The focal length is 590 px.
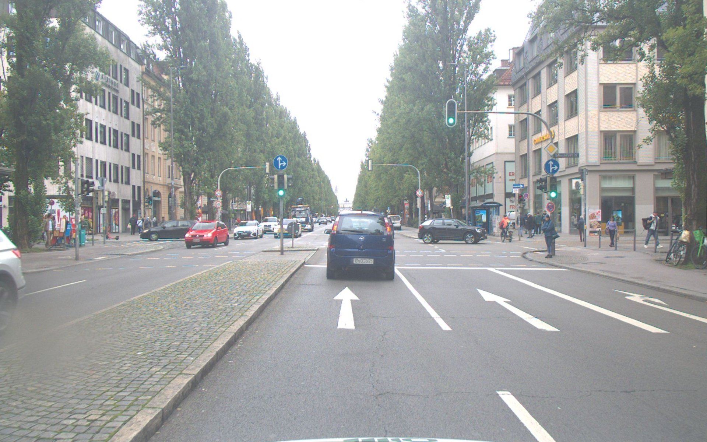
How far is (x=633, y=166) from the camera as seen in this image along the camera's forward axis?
43912 millimetres

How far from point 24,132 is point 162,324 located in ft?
82.2

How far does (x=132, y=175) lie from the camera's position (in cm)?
6418

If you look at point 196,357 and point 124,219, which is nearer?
point 196,357

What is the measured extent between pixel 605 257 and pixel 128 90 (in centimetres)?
5543

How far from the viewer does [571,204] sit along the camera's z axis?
47.6m

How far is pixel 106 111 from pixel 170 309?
178 feet

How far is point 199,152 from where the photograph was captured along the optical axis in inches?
2357

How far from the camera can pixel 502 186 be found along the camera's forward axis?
7082 centimetres

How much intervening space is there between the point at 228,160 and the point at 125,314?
69.7 meters

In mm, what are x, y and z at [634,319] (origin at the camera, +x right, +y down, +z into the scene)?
(4240, 1501, 9172)

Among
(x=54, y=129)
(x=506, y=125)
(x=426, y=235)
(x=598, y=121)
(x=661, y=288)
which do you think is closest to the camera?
(x=661, y=288)

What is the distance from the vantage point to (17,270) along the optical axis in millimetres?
8271

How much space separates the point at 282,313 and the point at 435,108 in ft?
173

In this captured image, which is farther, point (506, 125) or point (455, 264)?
point (506, 125)

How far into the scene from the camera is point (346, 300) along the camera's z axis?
430 inches

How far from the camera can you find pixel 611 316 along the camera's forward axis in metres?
9.33

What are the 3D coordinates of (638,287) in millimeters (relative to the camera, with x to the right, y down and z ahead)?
(6357, 1521, 13554)

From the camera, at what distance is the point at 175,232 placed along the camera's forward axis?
4219 centimetres

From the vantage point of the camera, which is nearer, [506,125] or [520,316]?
[520,316]

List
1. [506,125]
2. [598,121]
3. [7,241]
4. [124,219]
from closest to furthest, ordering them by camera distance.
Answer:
[7,241] < [598,121] < [124,219] < [506,125]

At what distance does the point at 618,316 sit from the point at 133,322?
284 inches

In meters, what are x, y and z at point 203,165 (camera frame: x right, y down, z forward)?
(-15.59, -4.99, 59.48)
